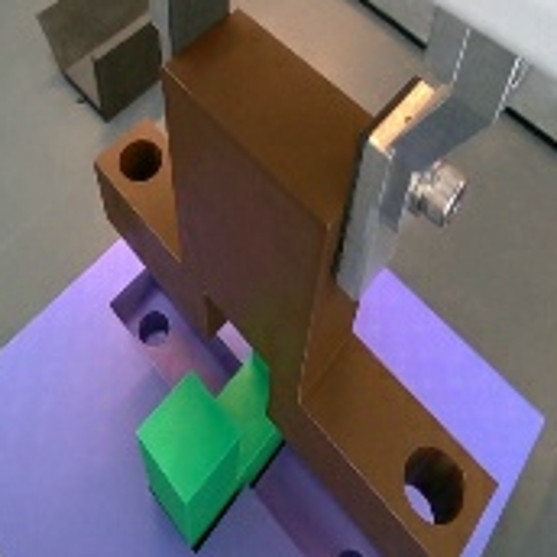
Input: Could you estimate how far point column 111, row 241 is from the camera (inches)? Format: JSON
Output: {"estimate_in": 14.3}
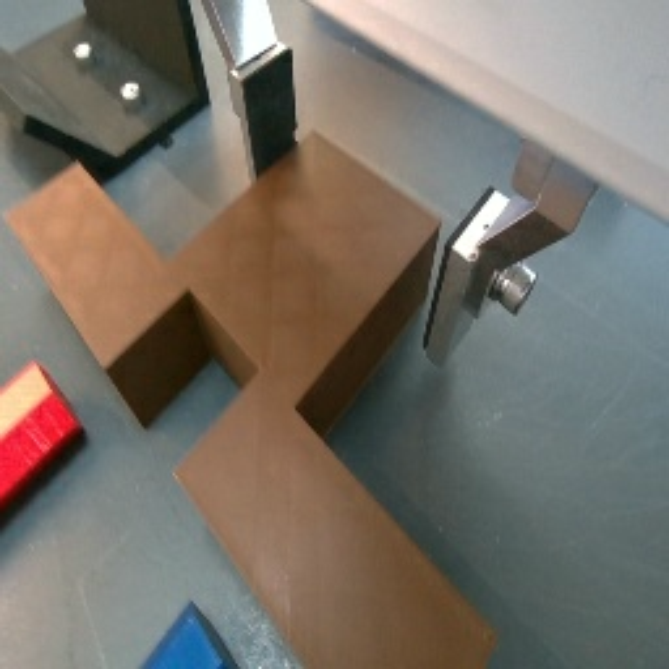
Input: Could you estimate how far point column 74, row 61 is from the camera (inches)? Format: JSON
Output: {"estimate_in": 9.4}
